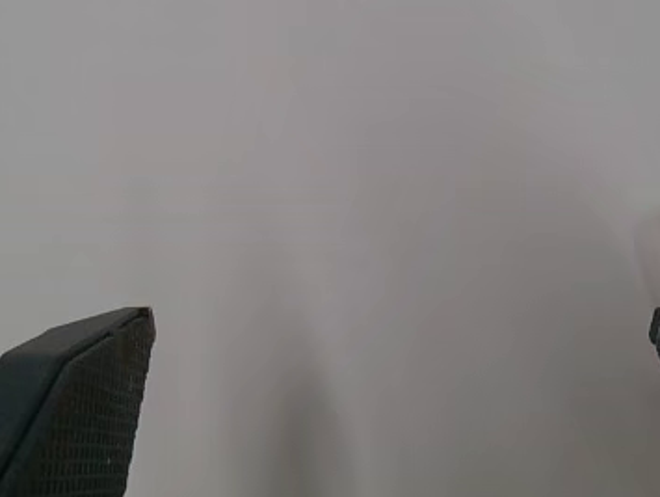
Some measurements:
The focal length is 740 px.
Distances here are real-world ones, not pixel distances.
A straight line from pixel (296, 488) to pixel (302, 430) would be 0.013 meters long.
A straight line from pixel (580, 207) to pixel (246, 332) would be 0.091 meters long.
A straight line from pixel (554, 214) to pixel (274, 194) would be 0.074 meters long.
